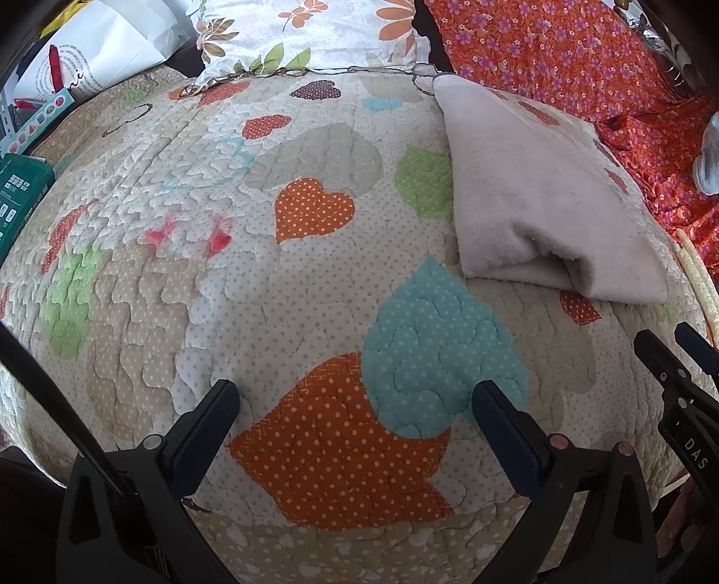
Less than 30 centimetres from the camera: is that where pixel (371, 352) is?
Yes
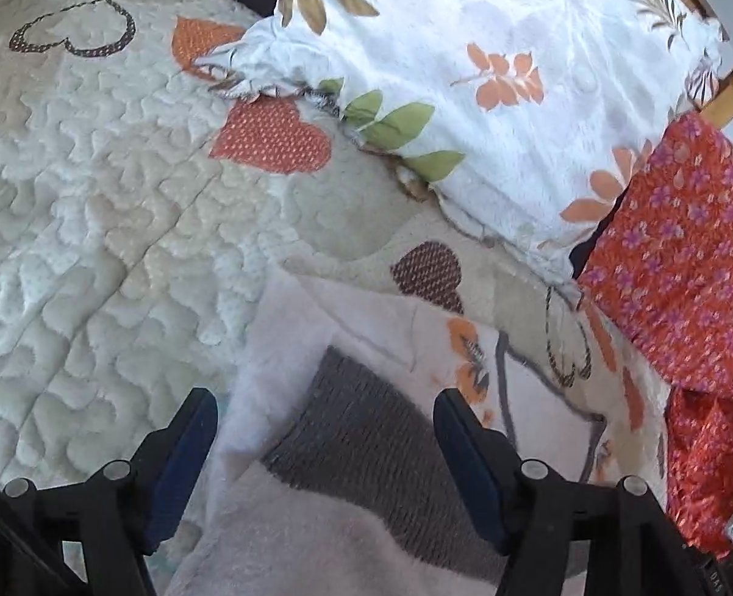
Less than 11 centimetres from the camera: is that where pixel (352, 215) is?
No
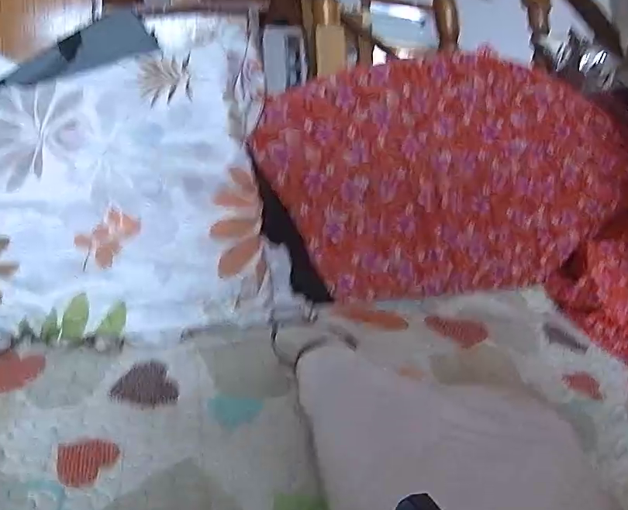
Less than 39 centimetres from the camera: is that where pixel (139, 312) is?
No
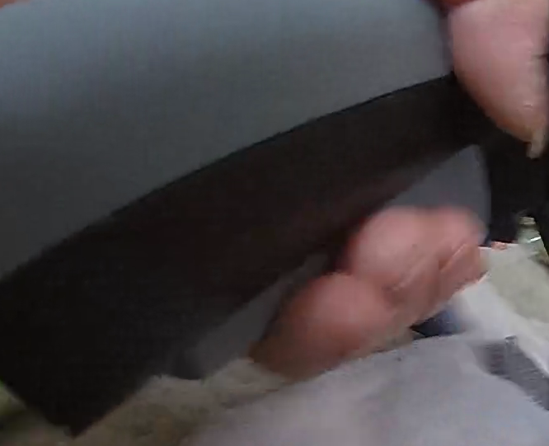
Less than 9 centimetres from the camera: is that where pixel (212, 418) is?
No
